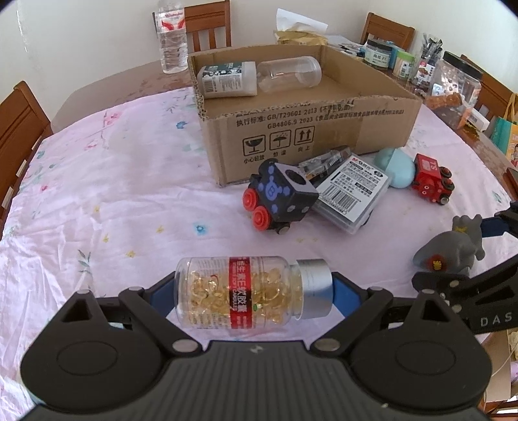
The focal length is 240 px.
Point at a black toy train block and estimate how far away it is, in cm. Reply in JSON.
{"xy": [279, 199], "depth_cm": 16.5}
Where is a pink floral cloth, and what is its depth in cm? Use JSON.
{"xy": [113, 181], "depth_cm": 23.2}
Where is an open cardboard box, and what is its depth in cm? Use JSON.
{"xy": [310, 129], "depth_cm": 20.3}
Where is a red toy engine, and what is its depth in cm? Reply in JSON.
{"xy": [432, 180], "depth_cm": 20.8}
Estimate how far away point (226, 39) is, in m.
0.977
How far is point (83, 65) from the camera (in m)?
0.813
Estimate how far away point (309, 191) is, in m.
0.164
